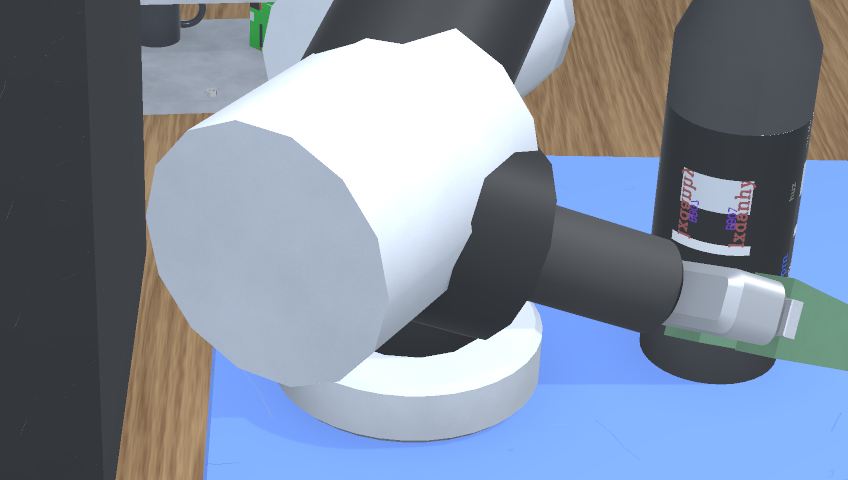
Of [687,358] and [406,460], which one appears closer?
[406,460]

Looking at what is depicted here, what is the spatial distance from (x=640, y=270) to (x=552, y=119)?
6.486ft

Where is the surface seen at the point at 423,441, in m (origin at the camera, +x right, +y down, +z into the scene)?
(0.000, 0.103, 1.061)

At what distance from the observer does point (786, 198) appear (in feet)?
3.53

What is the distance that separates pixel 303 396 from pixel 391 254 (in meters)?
0.34

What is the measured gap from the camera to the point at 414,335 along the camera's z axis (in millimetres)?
1061

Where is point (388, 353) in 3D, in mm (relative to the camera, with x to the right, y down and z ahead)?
(-18, 58, 1068)

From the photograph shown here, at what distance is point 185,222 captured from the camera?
787 mm

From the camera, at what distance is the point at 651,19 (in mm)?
3131

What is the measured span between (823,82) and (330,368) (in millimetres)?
2282

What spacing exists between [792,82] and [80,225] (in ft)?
2.95

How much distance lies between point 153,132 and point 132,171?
515 mm

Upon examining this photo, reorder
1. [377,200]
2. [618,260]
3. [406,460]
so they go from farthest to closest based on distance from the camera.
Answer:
[406,460] > [618,260] > [377,200]

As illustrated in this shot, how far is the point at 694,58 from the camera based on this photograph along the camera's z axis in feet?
3.42

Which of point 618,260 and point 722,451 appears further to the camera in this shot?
point 722,451

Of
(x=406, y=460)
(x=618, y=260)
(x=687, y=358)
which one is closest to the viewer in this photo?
(x=618, y=260)

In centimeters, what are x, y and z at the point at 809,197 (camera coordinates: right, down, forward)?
(24.3, -2.7, 131.3)

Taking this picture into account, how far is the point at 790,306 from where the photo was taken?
0.85 metres

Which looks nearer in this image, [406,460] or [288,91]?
[288,91]

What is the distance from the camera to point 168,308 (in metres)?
2.36

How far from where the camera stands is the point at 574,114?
283.7 cm

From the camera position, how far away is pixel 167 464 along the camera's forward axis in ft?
6.88

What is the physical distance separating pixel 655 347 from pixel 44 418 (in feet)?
2.96
